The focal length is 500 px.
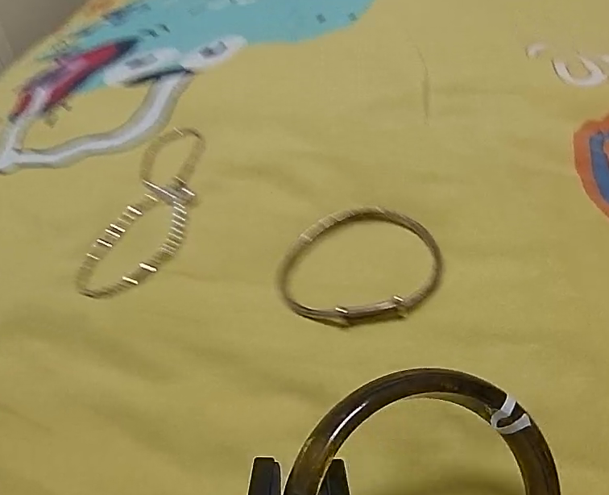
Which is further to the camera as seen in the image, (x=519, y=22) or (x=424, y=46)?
(x=519, y=22)

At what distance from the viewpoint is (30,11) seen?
132.8 centimetres

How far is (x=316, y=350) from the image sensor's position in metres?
0.18

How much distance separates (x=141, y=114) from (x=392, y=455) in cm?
34.1

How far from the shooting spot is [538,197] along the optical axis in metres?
0.23

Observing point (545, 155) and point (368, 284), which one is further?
point (545, 155)

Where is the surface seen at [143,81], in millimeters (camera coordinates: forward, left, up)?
(444, 151, 164)

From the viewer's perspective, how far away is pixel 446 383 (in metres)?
0.12

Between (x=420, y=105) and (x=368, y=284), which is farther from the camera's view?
(x=420, y=105)

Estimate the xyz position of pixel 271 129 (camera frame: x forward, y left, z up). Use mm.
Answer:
(314, 20, 76)

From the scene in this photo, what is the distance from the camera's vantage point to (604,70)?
0.32 meters

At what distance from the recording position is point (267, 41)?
1.484 ft

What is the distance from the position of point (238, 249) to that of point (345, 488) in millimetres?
154

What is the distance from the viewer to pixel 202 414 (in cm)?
17.5

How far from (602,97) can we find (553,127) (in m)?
0.07

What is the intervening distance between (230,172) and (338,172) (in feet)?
0.21

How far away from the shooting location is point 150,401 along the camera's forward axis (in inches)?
7.25
